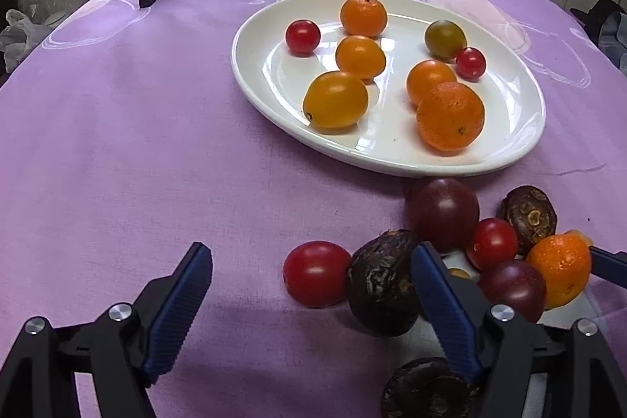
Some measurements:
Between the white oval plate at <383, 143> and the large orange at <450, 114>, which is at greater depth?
white oval plate
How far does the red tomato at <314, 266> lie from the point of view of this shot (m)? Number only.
0.131
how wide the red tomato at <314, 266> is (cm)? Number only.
2.8
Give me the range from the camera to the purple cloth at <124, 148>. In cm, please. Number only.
19.5
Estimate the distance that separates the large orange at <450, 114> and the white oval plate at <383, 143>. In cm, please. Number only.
4.8
